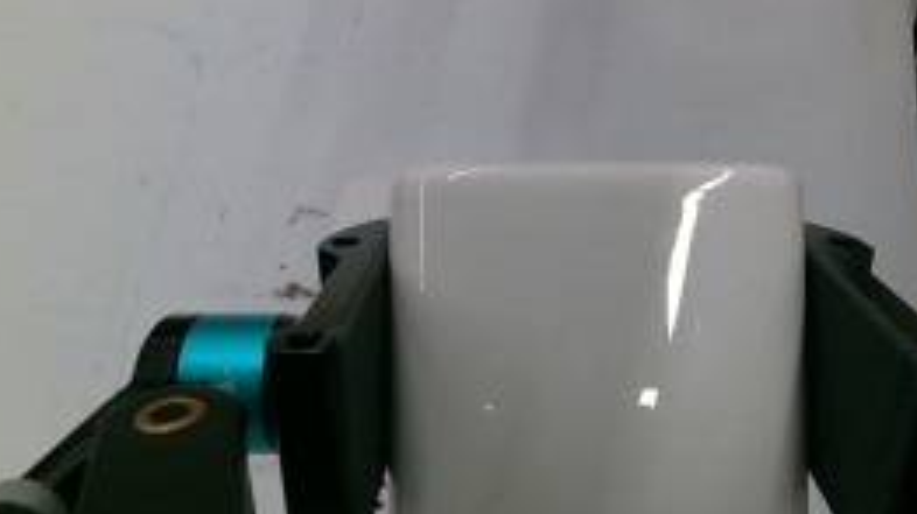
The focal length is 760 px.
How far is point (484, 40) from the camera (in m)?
0.326
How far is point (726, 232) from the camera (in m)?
0.085
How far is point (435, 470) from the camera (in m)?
0.086
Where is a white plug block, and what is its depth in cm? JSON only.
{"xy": [603, 449], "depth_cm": 8.5}
